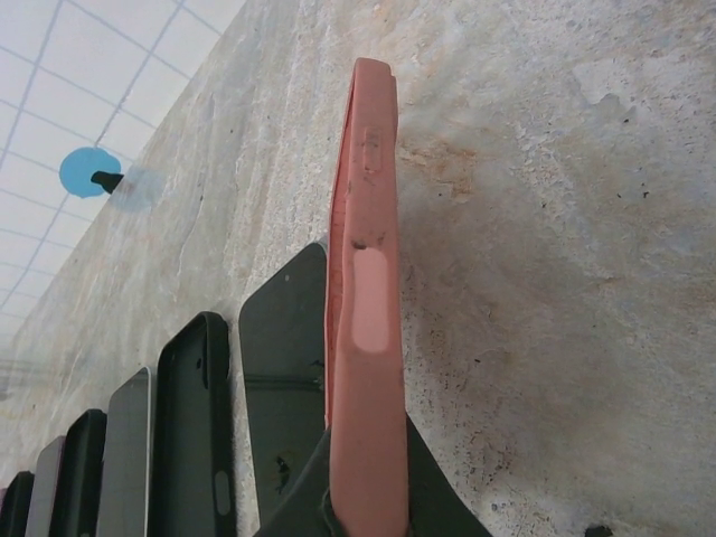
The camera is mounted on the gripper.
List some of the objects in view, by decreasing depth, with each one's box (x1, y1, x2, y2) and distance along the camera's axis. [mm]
1. black phone case: [26, 436, 65, 537]; 382 mm
2. black phone case: [50, 409, 106, 537]; 328 mm
3. black phone case: [97, 368, 153, 537]; 266 mm
4. black phone case: [149, 312, 236, 537]; 221 mm
5. black phone case: [238, 243, 327, 524]; 198 mm

